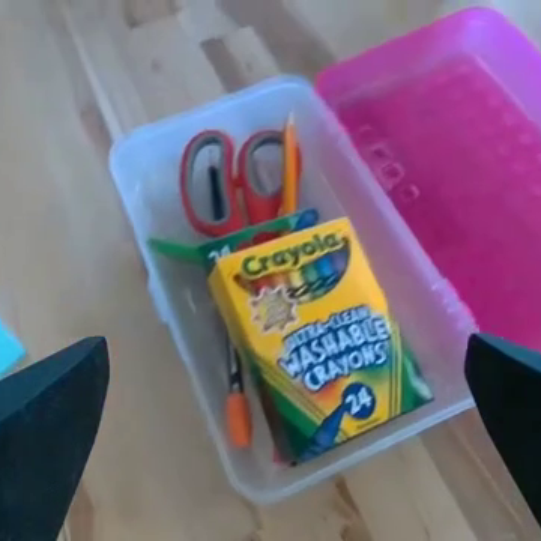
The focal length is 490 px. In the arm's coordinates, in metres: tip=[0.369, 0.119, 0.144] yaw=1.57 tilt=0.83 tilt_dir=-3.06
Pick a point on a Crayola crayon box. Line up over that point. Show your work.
Crayola crayon box: pixel (317, 338)
Spot straight below the gripper: (295, 431)
Gap right in the picture ≈ 0.011 m
Gap up in the picture ≈ 0.038 m
Picture right, in the arm's axes = (cos(yaw), sin(yaw)) = (cos(1.57), sin(1.57)) = (0.001, 1.000)
Picture up, in the arm's axes = (-sin(yaw), cos(yaw)) = (-1.000, 0.001)
Move = gap right × picture right + gap up × picture up = 0.011 × (0.001, 1.000) + 0.038 × (-1.000, 0.001) = (-0.038, 0.011) m
Target = tip + move = (0.369, 0.119) + (-0.038, 0.011) = (0.331, 0.130) m
Distance to move = √((-0.038)² + 0.011²) = 0.040 m
Already lined up (within 0.02 m)? 0.040 ≥ 0.02, so no
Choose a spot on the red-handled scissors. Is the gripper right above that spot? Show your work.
Red-handled scissors: pixel (227, 172)
Spot straight below the gripper: (295, 431)
Gap right in the picture ≈ -0.034 m
Gap up in the picture ≈ 0.153 m
Picture right, in the arm's axes = (cos(yaw), sin(yaw)) = (cos(1.57), sin(1.57)) = (0.001, 1.000)
Picture up, in the arm's axes = (-sin(yaw), cos(yaw)) = (-1.000, 0.001)
Move = gap right × picture right + gap up × picture up = -0.034 × (0.001, 1.000) + 0.153 × (-1.000, 0.001) = (-0.153, -0.034) m
Target = tip + move = (0.369, 0.119) + (-0.153, -0.034) = (0.216, 0.085) m
Distance to move = √((-0.153)² + (-0.034)²) = 0.157 m
Lined up (within 0.02 m)? 0.157 ≥ 0.02, so no
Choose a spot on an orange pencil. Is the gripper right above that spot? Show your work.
Orange pencil: pixel (287, 158)
Spot straight below the gripper: (295, 431)
Gap right in the picture ≈ 0.002 m
Gap up in the picture ≈ 0.154 m
Picture right, in the arm's axes = (cos(yaw), sin(yaw)) = (cos(1.57), sin(1.57)) = (0.001, 1.000)
Picture up, in the arm's axes = (-sin(yaw), cos(yaw)) = (-1.000, 0.001)
Move = gap right × picture right + gap up × picture up = 0.002 × (0.001, 1.000) + 0.154 × (-1.000, 0.001) = (-0.154, 0.002) m
Target = tip + move = (0.369, 0.119) + (-0.154, 0.002) = (0.215, 0.121) m
Distance to move = √((-0.154)² + 0.002²) = 0.154 m
Lined up (within 0.02 m)? 0.154 ≥ 0.02, so no
